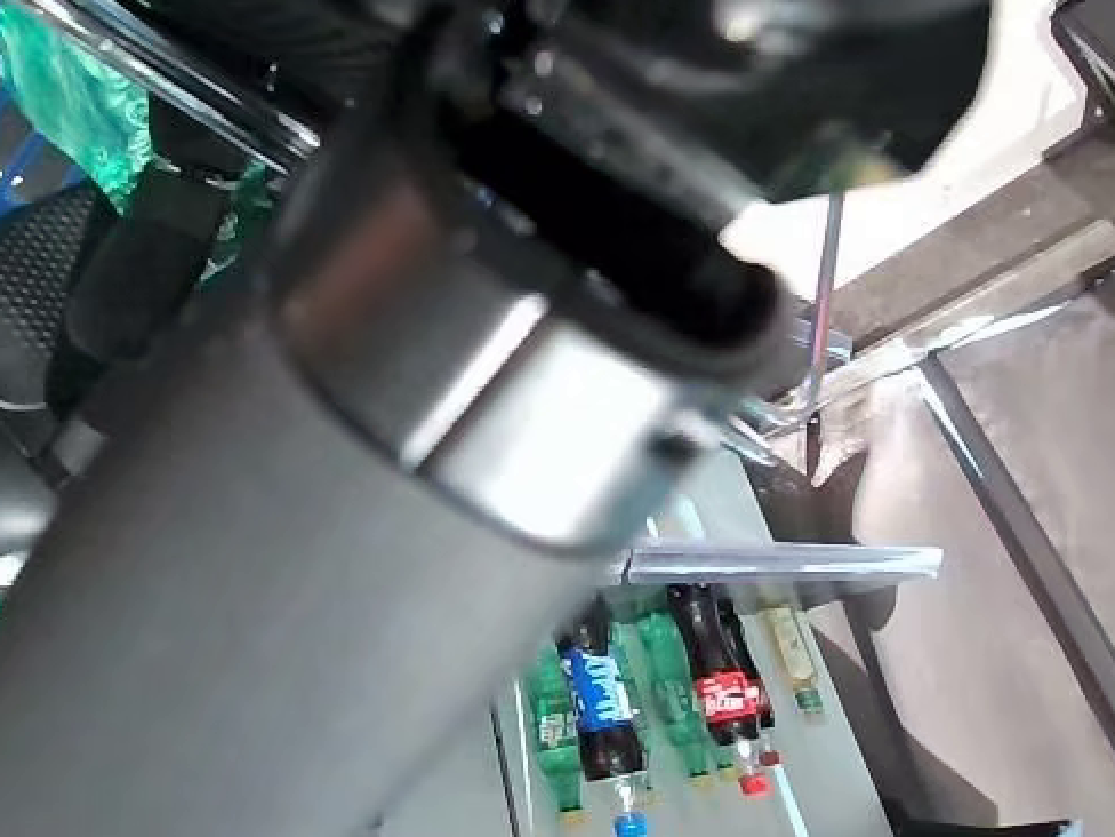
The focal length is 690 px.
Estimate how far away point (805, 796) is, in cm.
108.1
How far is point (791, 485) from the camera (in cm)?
165.2
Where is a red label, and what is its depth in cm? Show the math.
Position in the image: (730, 698)
Edge pixels: (704, 706), (758, 687)
Span in the image = √((758 − 704)² + (706 − 687)²) = 57 px
Real span ≈ 6.6 cm
Depth = focal length × real span / span in the image = 690 × 6.6 / 57 = 79.9 cm
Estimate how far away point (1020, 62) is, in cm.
98.3
